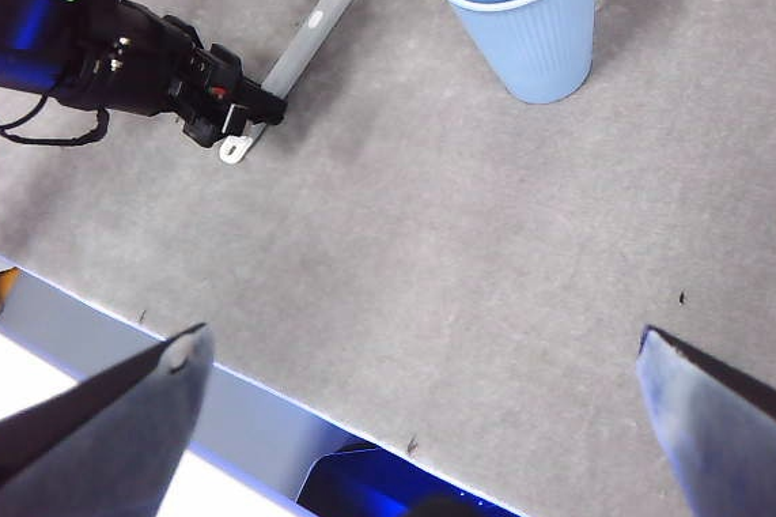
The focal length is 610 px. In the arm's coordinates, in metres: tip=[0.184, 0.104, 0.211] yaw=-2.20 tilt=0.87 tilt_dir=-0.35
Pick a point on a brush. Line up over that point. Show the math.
Brush: at (317, 26)
Spot straight below the gripper: (550, 443)
Gap right in the image ≈ -0.141 m
Gap up in the image ≈ 0.288 m
Image right, in the arm's axes = (cos(yaw), sin(yaw)) = (cos(-2.20), sin(-2.20)) = (-0.589, -0.808)
Image up, in the arm's axes = (-sin(yaw), cos(yaw)) = (0.808, -0.589)
Move = gap right × image right + gap up × image up = -0.141 × (-0.589, -0.808) + 0.288 × (0.808, -0.589) = (0.316, -0.056) m
New position = tip + move = (0.184, 0.104) + (0.316, -0.056) = (0.500, 0.048) m
Distance to move = √(0.316² + (-0.056)²) = 0.321 m
Lined up before moving (within 0.02 m)? 0.321 ≥ 0.02, so no
